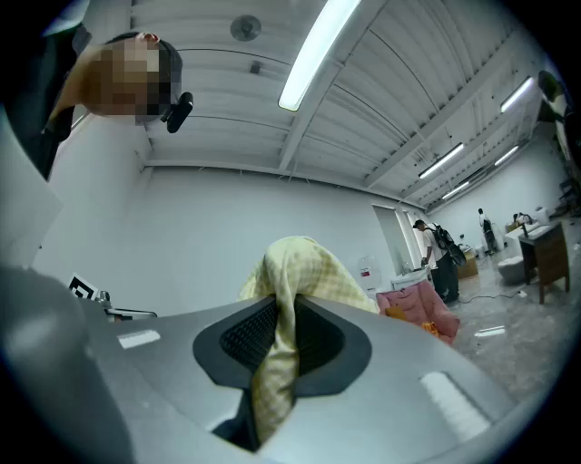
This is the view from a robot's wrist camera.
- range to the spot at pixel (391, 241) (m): 2.60
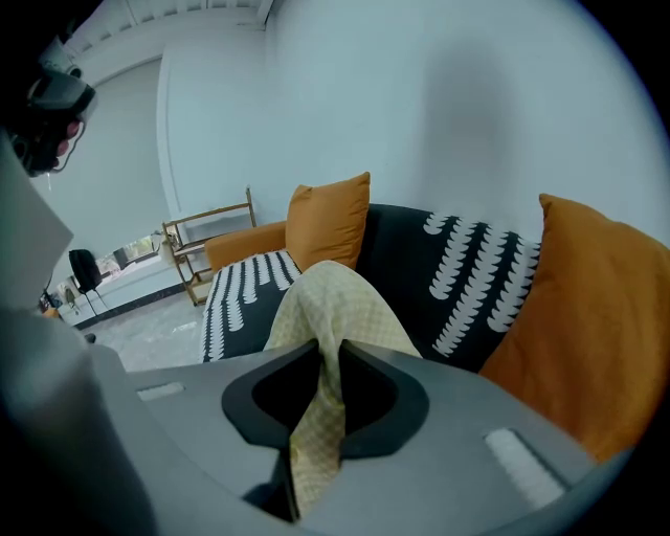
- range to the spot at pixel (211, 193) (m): 1.04
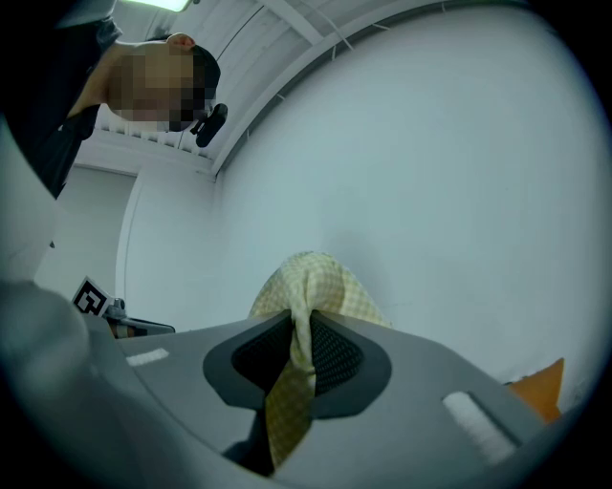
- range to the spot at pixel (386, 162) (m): 0.45
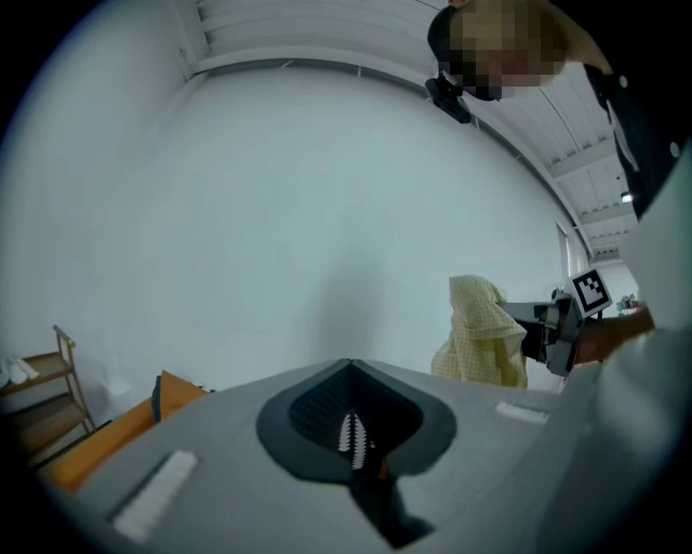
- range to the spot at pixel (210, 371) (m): 0.48
